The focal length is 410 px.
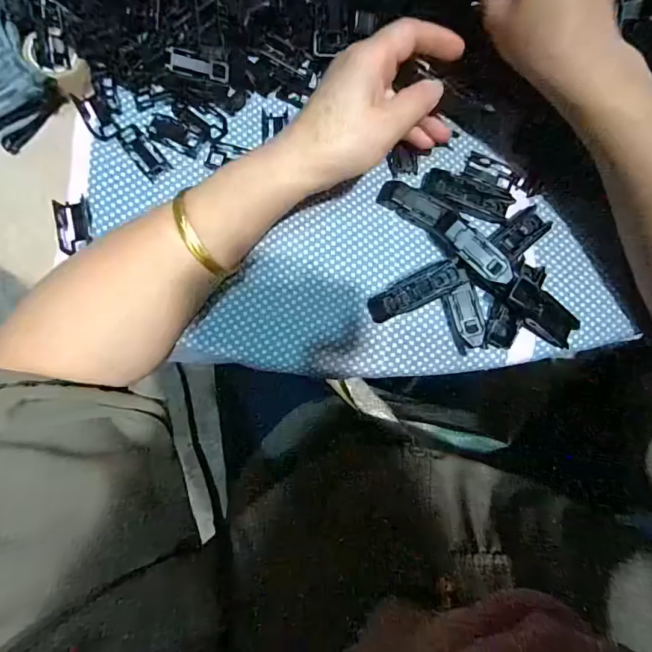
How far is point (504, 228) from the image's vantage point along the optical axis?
0.29 metres

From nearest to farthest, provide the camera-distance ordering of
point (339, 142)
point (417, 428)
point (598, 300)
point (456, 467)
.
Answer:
point (339, 142) → point (598, 300) → point (456, 467) → point (417, 428)

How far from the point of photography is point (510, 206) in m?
0.30

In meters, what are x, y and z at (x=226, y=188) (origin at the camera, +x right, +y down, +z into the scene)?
(-0.054, -0.077, 0.230)

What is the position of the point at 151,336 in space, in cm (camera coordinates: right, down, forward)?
(-10.5, 0.5, 26.4)

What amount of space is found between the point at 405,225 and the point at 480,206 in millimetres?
58

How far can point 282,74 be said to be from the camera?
29.5 centimetres

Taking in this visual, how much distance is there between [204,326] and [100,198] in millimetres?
117

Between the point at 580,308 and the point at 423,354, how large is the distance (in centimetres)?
12.1

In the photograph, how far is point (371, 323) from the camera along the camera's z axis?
0.952 feet

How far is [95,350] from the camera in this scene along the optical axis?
0.25m

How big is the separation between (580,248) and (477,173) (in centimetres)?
9.5

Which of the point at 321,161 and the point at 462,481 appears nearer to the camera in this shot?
the point at 321,161

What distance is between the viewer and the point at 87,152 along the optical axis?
30.4 centimetres

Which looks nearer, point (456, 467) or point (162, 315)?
point (162, 315)

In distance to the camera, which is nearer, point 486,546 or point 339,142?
point 339,142

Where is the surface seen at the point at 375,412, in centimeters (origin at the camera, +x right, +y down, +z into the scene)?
(5.7, 9.5, 46.3)

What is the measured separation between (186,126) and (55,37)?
0.313 feet

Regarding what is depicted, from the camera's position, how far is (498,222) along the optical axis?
0.29 metres

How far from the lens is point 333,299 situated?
29.3 cm

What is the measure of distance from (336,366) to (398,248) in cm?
9.5

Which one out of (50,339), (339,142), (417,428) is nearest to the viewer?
(339,142)

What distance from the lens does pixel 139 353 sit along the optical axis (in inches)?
10.44
